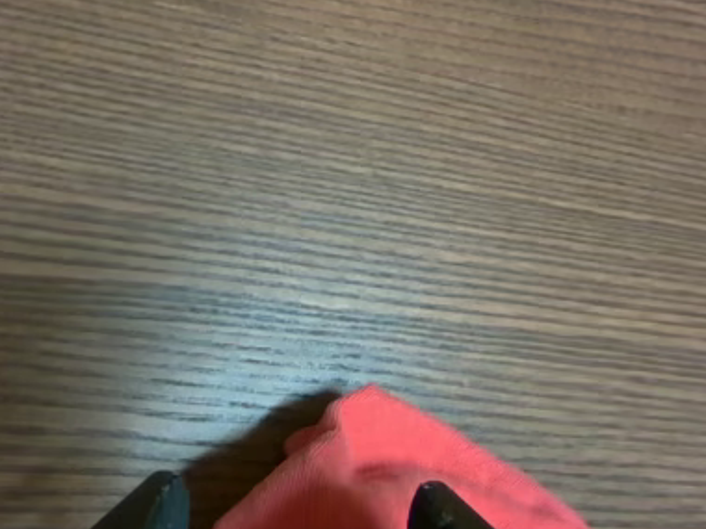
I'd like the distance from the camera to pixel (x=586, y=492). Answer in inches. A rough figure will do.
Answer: 7 in
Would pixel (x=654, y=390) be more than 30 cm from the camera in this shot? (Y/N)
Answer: N
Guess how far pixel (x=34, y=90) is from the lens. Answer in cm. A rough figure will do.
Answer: 15 cm
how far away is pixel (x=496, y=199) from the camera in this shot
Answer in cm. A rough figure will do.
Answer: 20 cm
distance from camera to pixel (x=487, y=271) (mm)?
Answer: 189 mm
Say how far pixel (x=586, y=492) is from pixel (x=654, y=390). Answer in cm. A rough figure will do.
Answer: 4 cm
